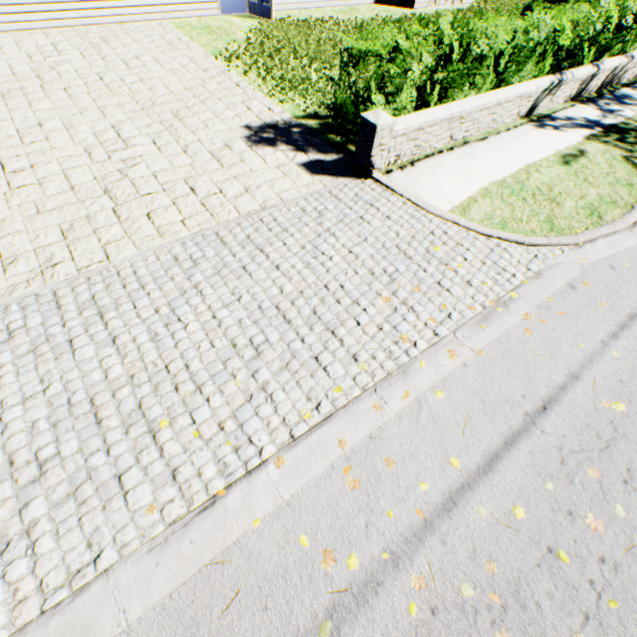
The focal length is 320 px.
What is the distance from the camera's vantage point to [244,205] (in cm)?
517

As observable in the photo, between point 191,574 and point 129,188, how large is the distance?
17.5 feet

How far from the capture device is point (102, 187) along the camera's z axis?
5133 millimetres

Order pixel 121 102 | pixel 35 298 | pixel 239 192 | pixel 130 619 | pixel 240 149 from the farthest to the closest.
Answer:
pixel 121 102, pixel 240 149, pixel 239 192, pixel 35 298, pixel 130 619

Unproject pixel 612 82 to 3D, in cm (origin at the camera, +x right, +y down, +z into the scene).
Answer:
(892, -717, 966)

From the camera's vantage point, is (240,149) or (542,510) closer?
(542,510)

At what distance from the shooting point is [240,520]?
2697 millimetres

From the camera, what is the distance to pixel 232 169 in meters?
5.73

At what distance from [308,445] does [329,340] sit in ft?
3.95

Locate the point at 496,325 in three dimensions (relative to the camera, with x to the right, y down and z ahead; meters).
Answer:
(2.30, 0.10, 4.12)

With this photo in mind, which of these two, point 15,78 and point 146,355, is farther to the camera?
point 15,78

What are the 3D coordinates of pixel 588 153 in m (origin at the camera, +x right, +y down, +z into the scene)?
(5.98, -3.64, 7.04)

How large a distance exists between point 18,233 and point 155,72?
6.03 m

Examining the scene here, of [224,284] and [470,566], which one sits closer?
[470,566]

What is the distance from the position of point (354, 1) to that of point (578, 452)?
17735 millimetres

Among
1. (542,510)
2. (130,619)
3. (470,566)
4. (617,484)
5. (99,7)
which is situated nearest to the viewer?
(130,619)

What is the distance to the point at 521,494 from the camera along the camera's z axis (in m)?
3.00

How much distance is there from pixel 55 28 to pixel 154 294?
35.4 ft

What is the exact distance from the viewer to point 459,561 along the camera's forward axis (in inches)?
105

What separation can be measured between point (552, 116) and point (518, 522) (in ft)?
31.6

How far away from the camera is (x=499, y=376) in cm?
369

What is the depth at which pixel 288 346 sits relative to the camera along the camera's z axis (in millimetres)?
3658

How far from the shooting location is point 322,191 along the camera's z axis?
5.56 metres
